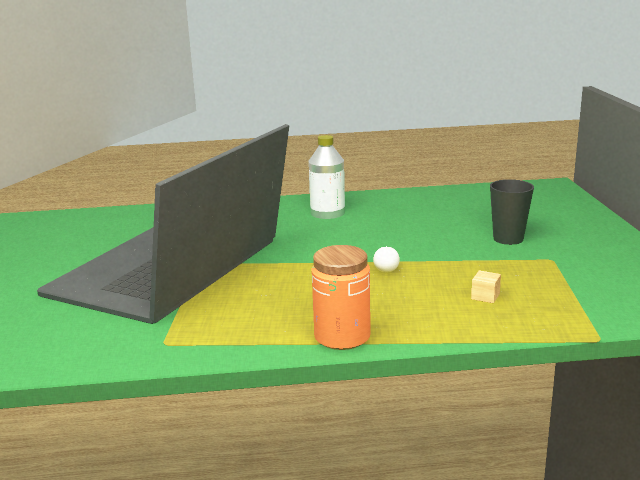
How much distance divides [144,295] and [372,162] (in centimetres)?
388.7

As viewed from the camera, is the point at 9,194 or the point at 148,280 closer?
the point at 148,280

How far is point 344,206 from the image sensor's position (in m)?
1.505

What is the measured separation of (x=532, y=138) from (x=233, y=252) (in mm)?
4501

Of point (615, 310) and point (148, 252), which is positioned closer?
point (615, 310)

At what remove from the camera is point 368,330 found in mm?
1030

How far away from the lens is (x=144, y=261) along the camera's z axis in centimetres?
129.3

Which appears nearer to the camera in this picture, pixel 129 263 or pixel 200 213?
pixel 200 213

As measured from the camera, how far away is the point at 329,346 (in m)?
1.018

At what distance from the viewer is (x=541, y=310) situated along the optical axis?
1107 mm

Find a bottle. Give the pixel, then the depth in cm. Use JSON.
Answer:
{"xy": [326, 181], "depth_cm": 145.9}

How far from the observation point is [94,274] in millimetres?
1250

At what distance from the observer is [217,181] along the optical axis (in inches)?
44.66

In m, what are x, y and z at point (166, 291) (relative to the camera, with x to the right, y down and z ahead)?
(-0.225, 0.075, 1.107)

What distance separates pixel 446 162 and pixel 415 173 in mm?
312

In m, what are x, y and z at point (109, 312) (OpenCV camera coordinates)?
(-0.317, 0.109, 1.140)

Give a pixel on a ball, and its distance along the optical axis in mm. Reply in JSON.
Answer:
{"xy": [386, 259], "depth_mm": 1220}

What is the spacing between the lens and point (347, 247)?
3.369ft

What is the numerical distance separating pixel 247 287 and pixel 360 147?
4181mm
